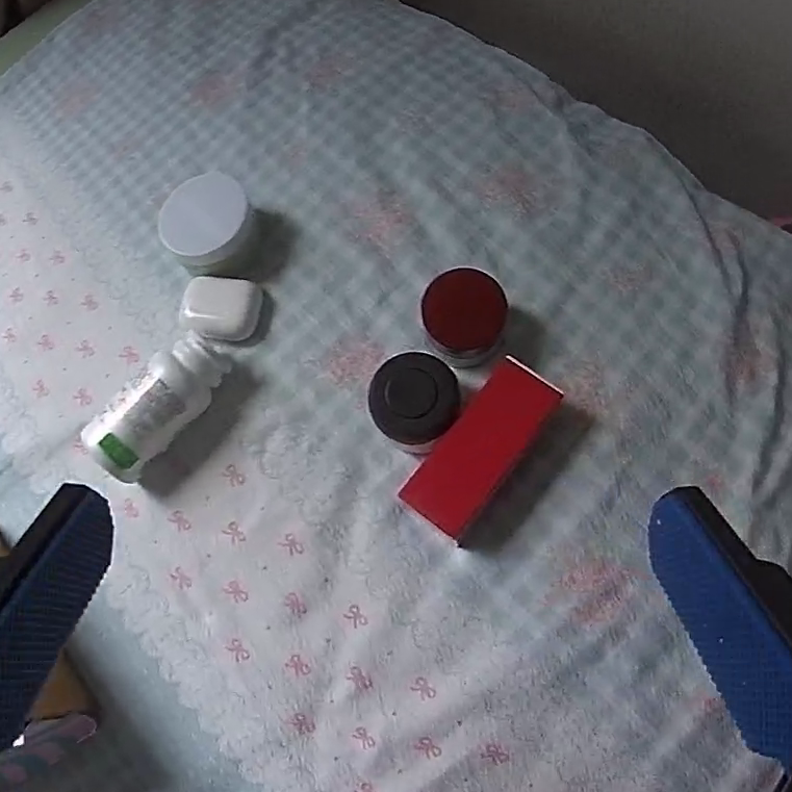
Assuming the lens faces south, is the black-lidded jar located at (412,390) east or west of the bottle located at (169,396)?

west

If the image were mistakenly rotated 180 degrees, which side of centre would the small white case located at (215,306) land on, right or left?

right

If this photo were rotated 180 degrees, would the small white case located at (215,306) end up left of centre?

no

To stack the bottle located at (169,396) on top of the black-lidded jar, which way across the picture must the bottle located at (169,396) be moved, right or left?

right

